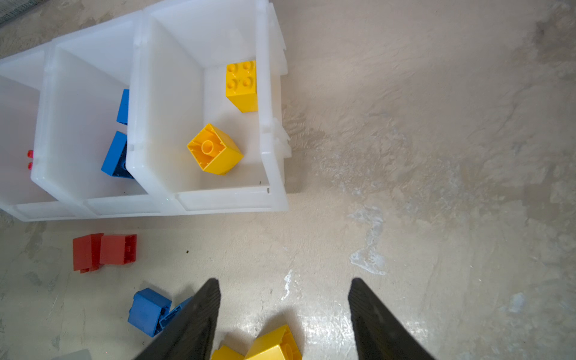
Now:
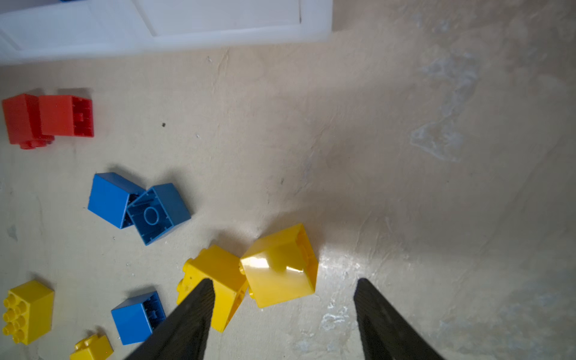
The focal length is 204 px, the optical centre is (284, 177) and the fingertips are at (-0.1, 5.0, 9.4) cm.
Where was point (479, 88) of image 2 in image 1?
[385, 227]
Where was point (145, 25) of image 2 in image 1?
[182, 207]
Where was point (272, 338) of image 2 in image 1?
out of view
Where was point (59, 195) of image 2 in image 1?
[101, 308]
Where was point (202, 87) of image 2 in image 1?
[214, 226]
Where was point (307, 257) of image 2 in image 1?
[291, 353]
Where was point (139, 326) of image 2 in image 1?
out of view
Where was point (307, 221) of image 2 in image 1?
[291, 321]
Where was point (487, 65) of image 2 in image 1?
[386, 213]
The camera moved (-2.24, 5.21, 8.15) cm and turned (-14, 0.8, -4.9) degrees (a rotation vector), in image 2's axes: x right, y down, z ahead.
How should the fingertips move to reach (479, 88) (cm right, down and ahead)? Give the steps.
Match in image 1: (385, 227)
Lens distortion: small
Without the rotation = (385, 227) rotated by (14, -0.8, 4.9) degrees = (376, 184)
Parallax in x = 376 - 479 = -103 px
Pixels from centre = 376 - 284 = 92 px
Depth = (focal length * move right - pixels from centre * move ahead) / parallax = (204 * (-2.24) - 92 * 8.15) / (-103) = (-456.96 - 749.8) / (-103) = -1206.76 / (-103) = 11.7 cm
Right of the camera: about 11.2 cm
Down from the camera: about -4.8 cm
Offset = (right, down, depth) - fingertips = (11.2, -4.8, 11.7) - (-0.1, 5.0, 9.4) = (11.3, -9.8, 2.3) cm
Between the fingers? no
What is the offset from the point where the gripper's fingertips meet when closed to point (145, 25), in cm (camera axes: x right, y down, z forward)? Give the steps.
Match in image 1: (182, 207)
Lens distortion: small, but non-square pixels can throw off triangulation
Depth by eye: about 11.7 cm
Right of the camera: about -8.0 cm
Down from the camera: about -8.2 cm
Offset = (right, down, depth) - fingertips = (-8.0, -8.2, 11.7) - (-0.1, 5.0, 9.4) = (-7.9, -13.2, 2.3) cm
Between the fingers? no
